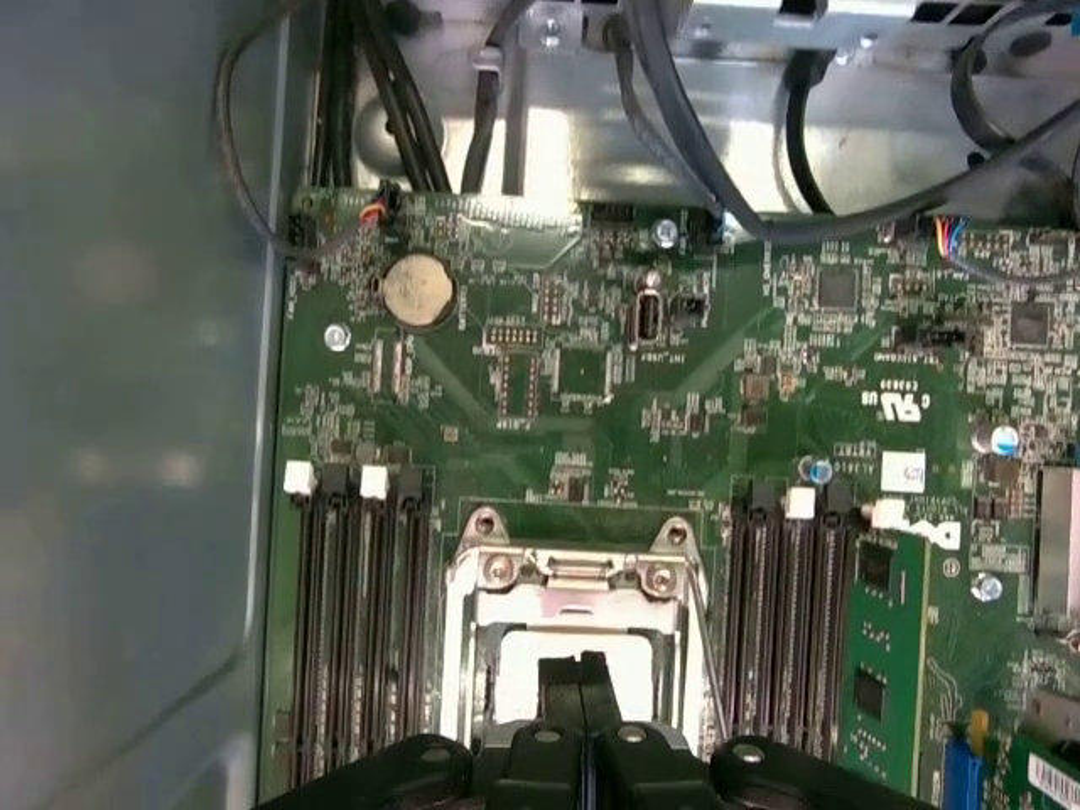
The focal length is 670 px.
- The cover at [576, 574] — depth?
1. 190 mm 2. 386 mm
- 1
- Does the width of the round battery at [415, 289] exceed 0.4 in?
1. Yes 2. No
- 1
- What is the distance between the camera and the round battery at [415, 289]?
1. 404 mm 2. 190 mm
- 2
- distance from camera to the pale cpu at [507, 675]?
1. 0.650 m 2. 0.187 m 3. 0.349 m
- 2
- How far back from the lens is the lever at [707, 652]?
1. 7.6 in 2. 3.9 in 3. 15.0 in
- 1
